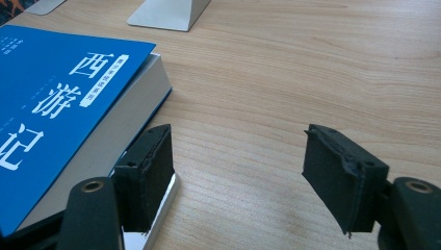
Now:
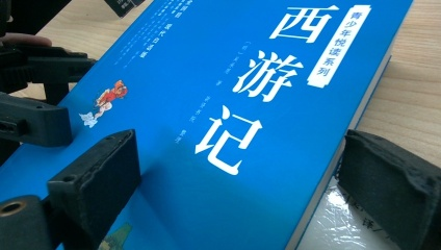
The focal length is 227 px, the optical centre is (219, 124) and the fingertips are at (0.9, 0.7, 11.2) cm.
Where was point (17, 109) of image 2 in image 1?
out of view
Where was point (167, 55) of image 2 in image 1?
out of view
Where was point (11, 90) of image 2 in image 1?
out of view
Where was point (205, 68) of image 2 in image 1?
[16, 95]
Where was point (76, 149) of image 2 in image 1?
out of view
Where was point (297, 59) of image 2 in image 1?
[79, 89]
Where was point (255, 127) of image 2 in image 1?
[39, 136]
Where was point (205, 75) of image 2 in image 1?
[15, 101]
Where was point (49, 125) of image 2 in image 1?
out of view
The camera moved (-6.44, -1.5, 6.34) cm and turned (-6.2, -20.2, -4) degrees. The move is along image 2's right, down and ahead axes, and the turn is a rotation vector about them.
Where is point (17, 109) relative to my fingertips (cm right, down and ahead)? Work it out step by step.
In image 1: out of view, so can't triangulate
Depth: about 11.3 cm
Right of the camera: about -10.2 cm
Down from the camera: about -0.7 cm
Offset = (right, down, depth) - fingertips = (-10.2, -0.7, 11.3) - (0.9, 0.7, 11.2) = (-11.1, -1.4, 0.1) cm
Would the fingertips close on that exact spot? no
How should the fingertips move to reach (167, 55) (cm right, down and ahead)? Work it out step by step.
In image 1: out of view, so can't triangulate
Depth: about 13.4 cm
Right of the camera = (x - centre x) * depth / focal length = (167 - 219) * 13.4 / 227 = -3.1 cm
Down from the camera = (y - centre y) * depth / focal length = (55 - 124) * 13.4 / 227 = -4.1 cm
Offset = (right, down, depth) - fingertips = (-3.1, -4.1, 13.4) - (0.9, 0.7, 11.2) = (-4.0, -4.8, 2.2) cm
Would the fingertips close on that exact spot? no
